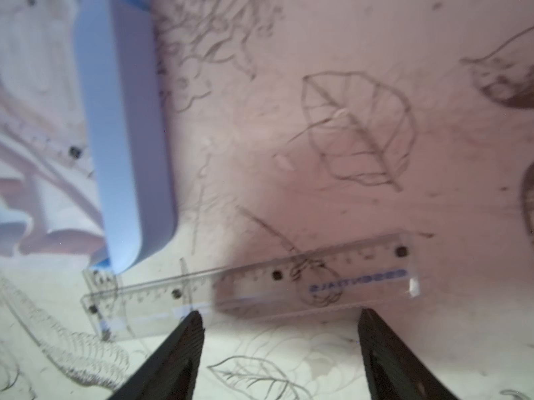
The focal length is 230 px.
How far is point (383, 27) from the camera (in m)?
0.073
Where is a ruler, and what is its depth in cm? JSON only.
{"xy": [356, 274], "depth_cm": 9.3}
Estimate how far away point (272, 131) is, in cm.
8.5
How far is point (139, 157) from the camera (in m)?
0.077
